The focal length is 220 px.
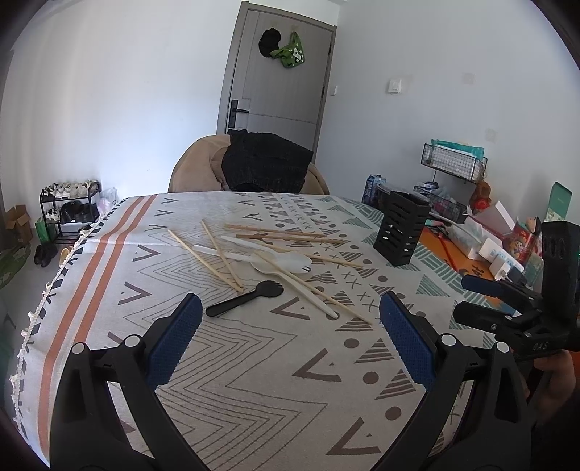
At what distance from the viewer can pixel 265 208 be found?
52.7 cm

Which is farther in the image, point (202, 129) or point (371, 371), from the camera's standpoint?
point (202, 129)

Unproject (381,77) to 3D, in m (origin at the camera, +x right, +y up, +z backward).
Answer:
(0.584, 0.989, -1.085)

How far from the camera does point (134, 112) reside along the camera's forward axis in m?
1.218

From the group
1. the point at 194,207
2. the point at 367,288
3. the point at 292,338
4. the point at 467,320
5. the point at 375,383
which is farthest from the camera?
the point at 194,207

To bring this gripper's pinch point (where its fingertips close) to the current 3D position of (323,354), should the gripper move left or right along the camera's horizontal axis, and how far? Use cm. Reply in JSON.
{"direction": "right", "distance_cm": 3.5}

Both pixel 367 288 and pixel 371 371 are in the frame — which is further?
pixel 367 288

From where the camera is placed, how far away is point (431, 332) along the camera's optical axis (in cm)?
7.0

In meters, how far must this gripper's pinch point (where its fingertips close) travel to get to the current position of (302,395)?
0.112

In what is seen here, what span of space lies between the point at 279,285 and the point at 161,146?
168.4cm

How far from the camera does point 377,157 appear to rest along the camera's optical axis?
1252 mm

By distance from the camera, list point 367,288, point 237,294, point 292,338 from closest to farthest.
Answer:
point 292,338
point 237,294
point 367,288

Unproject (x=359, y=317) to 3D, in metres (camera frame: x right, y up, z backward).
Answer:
(0.087, -0.106, -0.254)

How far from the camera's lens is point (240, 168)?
64.9cm

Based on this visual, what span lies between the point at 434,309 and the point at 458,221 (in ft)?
1.924

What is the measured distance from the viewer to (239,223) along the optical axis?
1.414ft

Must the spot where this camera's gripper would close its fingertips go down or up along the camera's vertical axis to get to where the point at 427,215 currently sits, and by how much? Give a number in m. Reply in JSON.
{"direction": "up", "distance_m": 0.065}

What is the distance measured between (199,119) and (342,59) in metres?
1.258

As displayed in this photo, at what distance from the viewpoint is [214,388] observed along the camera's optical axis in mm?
149

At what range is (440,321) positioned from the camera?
0.251 meters

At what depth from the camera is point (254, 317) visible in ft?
0.769

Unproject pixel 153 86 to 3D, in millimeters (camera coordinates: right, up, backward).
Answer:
(-1038, 1108, -1179)

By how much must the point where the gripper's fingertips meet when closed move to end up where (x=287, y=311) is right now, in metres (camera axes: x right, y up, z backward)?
(-0.003, -0.058, -0.120)

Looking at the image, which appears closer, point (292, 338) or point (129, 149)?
point (292, 338)

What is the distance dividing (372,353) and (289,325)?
9.8 centimetres

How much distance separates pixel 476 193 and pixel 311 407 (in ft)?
2.894

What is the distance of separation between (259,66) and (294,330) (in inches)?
73.30
